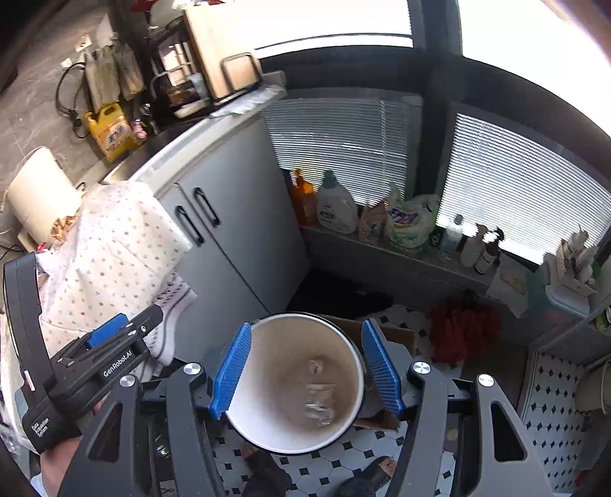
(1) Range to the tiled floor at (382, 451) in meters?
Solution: 0.688
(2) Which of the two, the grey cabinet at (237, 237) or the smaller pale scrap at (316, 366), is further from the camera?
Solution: grey cabinet
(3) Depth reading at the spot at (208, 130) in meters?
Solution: 0.429
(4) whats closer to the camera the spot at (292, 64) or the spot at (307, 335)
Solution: spot at (307, 335)
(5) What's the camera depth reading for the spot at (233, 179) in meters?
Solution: 0.564
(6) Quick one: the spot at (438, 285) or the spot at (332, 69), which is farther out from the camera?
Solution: spot at (438, 285)
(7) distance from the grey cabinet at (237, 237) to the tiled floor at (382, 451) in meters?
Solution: 0.986
